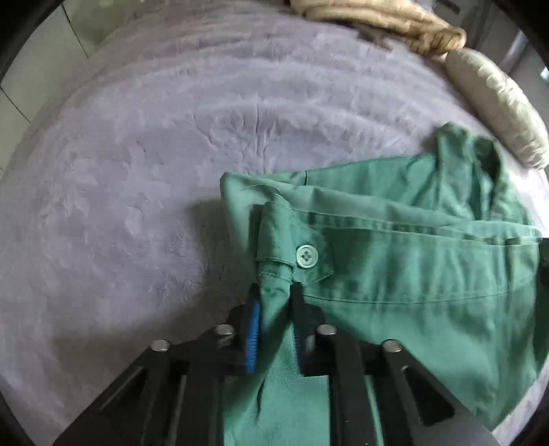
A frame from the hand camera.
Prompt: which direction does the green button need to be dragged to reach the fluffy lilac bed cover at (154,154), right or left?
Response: left

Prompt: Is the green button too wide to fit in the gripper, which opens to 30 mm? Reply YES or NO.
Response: NO

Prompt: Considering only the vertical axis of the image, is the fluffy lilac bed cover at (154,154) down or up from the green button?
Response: up

